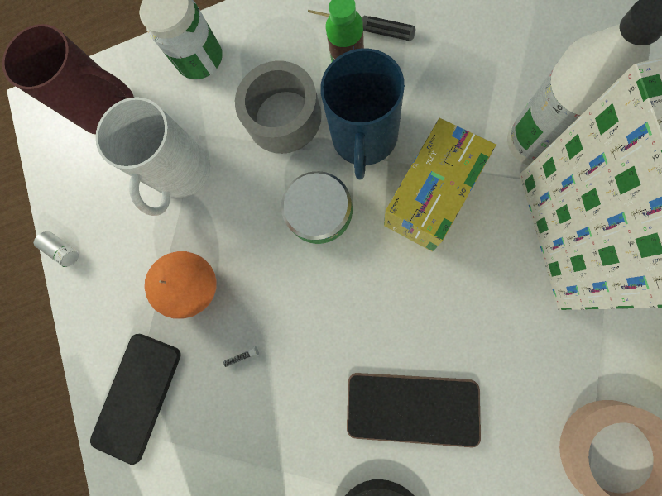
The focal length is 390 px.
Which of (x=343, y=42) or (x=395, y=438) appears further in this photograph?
(x=343, y=42)

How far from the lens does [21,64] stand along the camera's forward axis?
474 mm

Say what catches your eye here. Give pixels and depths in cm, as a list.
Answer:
- jar (182,35): 47.0 cm
- phone (135,398): 47.4 cm
- bottle (343,28): 44.9 cm

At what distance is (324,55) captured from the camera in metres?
0.54

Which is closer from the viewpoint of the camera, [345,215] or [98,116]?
[345,215]

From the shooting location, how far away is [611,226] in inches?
12.67

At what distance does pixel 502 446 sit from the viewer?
1.405ft

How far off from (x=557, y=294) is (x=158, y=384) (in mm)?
481

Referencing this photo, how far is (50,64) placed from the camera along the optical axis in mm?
505

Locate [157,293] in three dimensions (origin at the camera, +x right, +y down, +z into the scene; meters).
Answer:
(-0.190, 0.049, 0.427)

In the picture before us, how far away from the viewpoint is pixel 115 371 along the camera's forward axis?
493mm

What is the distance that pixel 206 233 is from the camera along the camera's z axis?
50.9cm

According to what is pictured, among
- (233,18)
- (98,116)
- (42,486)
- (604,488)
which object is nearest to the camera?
(604,488)

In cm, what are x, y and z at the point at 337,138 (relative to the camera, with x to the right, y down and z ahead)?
(0.7, -12.7, 45.2)

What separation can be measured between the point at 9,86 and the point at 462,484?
6.283ft

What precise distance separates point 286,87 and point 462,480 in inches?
20.49

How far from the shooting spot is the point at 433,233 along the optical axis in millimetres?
402

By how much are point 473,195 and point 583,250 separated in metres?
0.14
